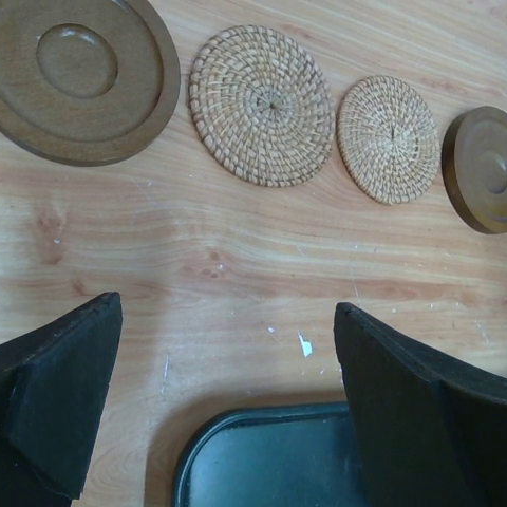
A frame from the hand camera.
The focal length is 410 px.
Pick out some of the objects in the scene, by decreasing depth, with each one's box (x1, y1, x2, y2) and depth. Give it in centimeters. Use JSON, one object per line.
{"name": "round woven rattan coaster", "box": [337, 76, 440, 205], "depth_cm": 30.5}
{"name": "round woven rattan coaster", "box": [189, 25, 335, 187], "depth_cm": 26.2}
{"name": "dark green tray", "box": [172, 402, 369, 507], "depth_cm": 25.5}

